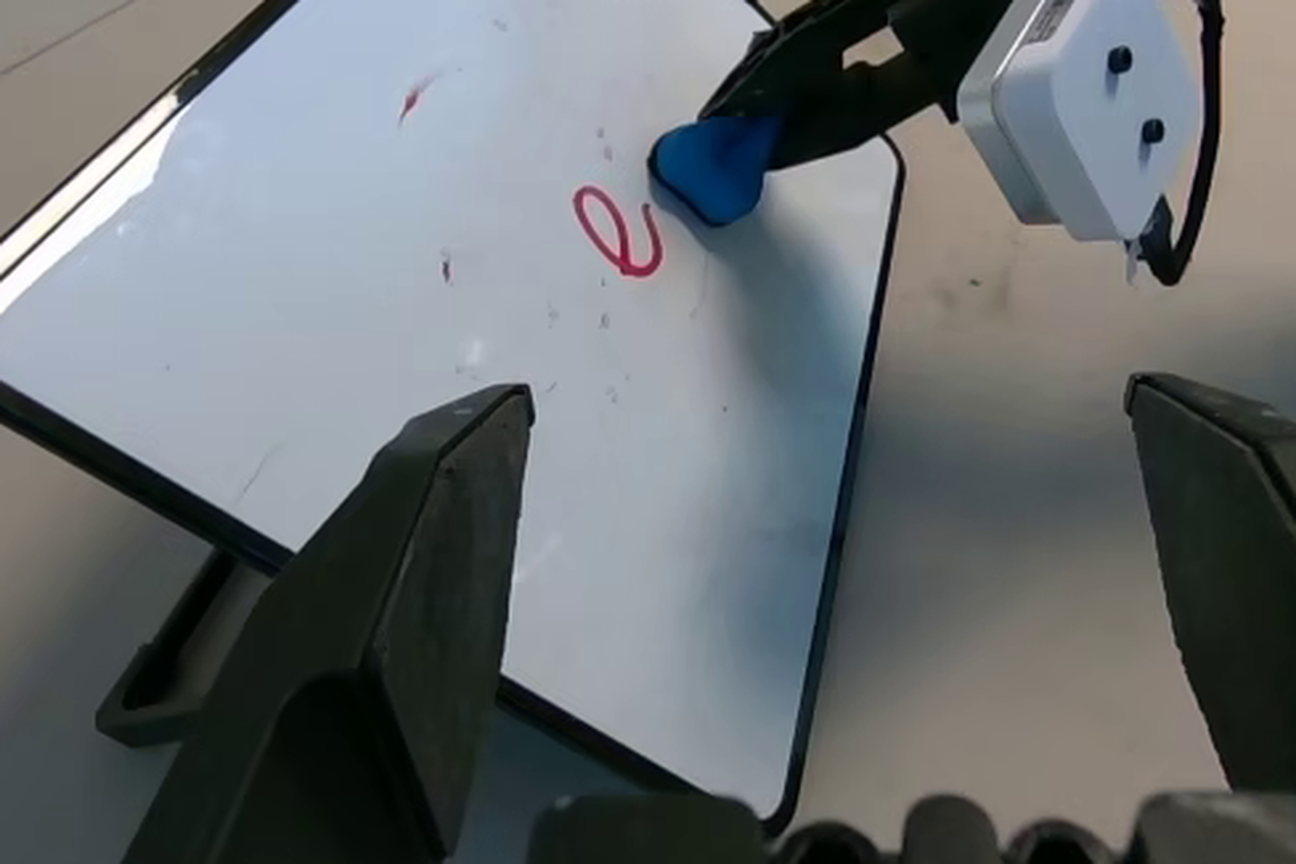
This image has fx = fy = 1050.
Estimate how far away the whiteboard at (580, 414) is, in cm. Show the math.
Real span: about 21.1 cm
Endpoints: (216, 50), (812, 646)
Span in the image = sqrt((812 - 216)^2 + (646 - 50)^2) = 843 px
Distance = focal length * real span / span in the image = 1050 * 21.1 / 843 = 26.3 cm
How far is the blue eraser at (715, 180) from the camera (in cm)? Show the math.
Real span: about 3.3 cm
Endpoints: (715, 117), (715, 223)
Span in the image = 223 - 117 = 106 px
Distance = focal length * real span / span in the image = 1050 * 3.3 / 106 = 32.7 cm
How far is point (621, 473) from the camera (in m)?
0.270
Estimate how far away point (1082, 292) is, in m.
0.406
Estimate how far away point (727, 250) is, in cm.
33.7
